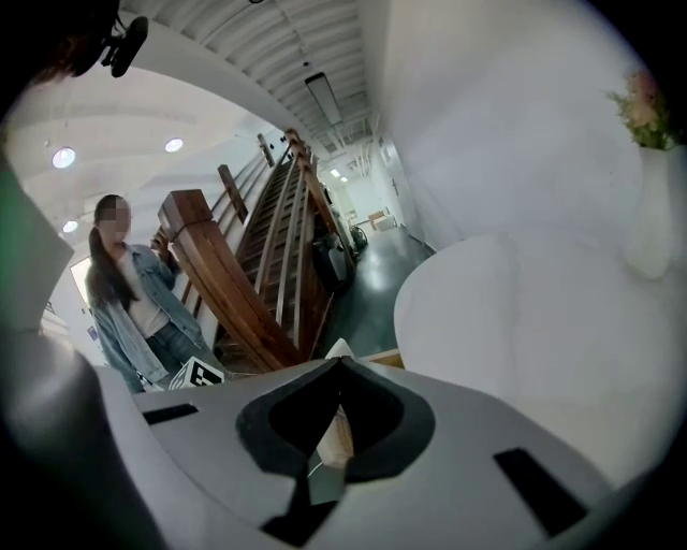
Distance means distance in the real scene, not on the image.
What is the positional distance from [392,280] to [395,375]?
74.20 inches

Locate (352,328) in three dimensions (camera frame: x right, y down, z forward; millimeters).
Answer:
(84, 458, 1459)

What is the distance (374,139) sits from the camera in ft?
8.49

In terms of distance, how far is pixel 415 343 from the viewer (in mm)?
204

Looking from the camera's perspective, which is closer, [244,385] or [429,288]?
[244,385]

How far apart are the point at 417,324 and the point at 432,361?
6.7 cm

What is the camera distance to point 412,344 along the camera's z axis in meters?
0.20

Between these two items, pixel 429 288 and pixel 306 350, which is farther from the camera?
pixel 306 350

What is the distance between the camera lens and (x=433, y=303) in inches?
9.94

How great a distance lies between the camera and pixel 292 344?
31.48 inches

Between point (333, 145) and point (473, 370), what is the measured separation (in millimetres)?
4115

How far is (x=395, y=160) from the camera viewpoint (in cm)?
190.5

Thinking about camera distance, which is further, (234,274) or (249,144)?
(249,144)

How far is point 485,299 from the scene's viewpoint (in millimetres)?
202

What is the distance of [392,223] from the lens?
13.976ft

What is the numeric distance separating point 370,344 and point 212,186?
10.040 ft

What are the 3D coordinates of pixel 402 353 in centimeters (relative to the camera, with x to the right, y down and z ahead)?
(7.8, 10.1, 19.9)
